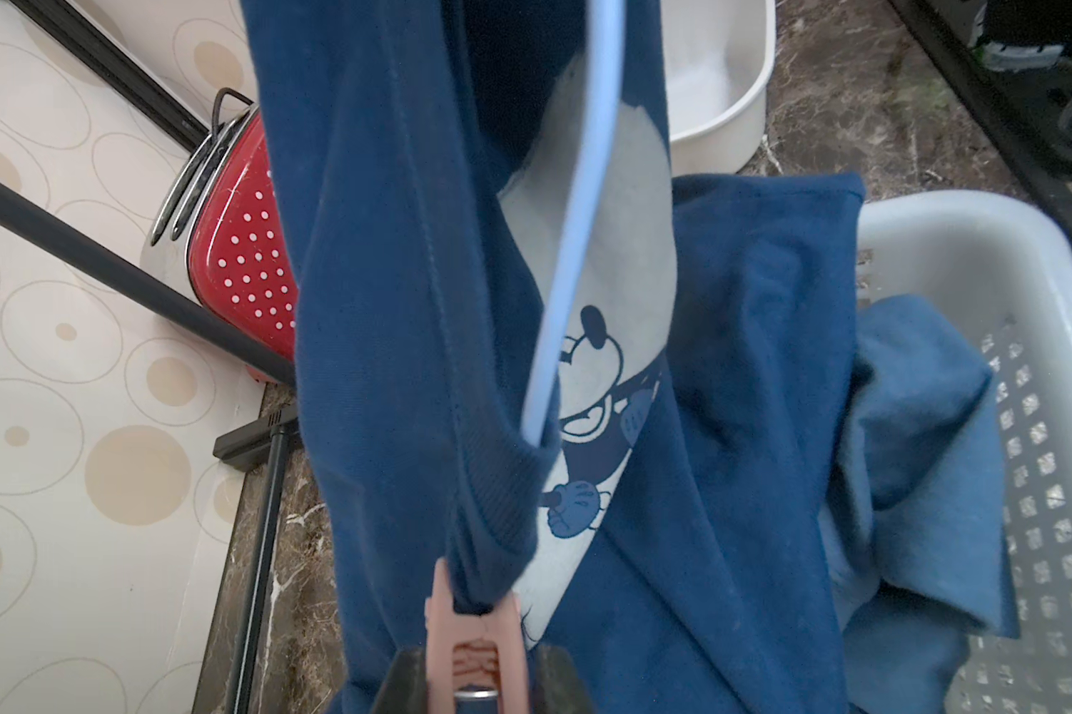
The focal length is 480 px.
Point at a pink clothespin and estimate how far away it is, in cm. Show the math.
Position in the image: (474, 647)
Edge pixels: (428, 692), (527, 692)
Size in the image = 527 - 428 = 99 px
True size ≈ 1.7 cm
Distance = focal length × true size / size in the image = 480 × 1.7 / 99 = 8.2 cm
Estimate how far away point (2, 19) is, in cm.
52.0
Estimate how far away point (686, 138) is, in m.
0.335
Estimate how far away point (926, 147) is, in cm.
31.0
